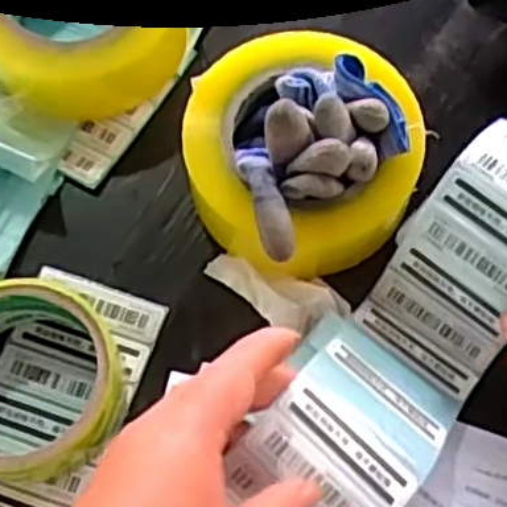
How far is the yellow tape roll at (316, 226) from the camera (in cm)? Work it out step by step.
Opposite edges: (305, 30), (305, 279)
Physical size ≈ 13.5 cm
Apparent size = 279 − 30 = 249 px
Focal length ≈ 840 px
Distance from the camera = focal length × physical size / apparent size = 840 × 13.5 / 249 = 45.5 cm
